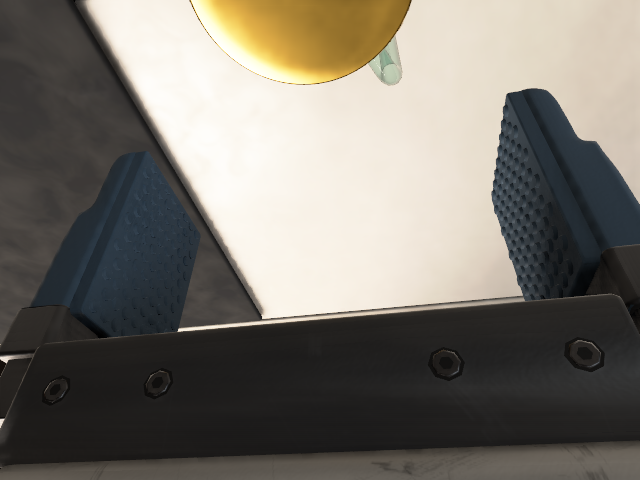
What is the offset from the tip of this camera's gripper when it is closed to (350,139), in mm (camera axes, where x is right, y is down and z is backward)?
(24, -68, -253)

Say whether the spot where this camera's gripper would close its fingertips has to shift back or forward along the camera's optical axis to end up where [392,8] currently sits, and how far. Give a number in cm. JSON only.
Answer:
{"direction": "forward", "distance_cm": 2.5}

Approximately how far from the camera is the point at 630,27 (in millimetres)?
306

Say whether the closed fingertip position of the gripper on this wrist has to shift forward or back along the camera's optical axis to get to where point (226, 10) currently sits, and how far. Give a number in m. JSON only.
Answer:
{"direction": "forward", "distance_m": 0.026}

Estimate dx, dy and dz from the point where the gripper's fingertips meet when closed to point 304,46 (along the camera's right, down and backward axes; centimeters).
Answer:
(-0.8, -5.4, -3.6)

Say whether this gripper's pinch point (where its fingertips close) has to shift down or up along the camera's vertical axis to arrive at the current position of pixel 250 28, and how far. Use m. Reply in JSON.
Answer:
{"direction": "up", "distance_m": 0.058}

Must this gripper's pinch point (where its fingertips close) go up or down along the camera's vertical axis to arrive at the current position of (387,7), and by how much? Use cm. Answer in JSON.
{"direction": "up", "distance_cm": 6.2}

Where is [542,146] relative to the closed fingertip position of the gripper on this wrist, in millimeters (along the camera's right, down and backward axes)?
(45, -1, 36)

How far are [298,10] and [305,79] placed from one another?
2.7 cm

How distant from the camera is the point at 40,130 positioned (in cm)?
36.7

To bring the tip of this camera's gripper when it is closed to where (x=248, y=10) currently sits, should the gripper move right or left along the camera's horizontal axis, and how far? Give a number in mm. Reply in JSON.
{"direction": "left", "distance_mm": 28}

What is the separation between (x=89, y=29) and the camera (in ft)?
1.002

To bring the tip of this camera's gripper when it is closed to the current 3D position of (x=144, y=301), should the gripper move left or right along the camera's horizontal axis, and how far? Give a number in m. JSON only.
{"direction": "left", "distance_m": 0.047}

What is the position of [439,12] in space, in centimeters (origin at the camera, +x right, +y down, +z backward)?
(8.1, -15.5, -30.0)

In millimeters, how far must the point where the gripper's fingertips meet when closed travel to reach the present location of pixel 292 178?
293

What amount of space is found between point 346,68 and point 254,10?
0.131ft

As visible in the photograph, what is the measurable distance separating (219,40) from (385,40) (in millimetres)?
62

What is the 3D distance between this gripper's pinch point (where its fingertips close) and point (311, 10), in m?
0.067

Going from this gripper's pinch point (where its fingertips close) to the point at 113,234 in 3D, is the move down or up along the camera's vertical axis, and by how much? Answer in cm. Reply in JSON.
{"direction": "down", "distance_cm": 1.8}

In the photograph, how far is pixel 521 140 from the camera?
10.0 cm
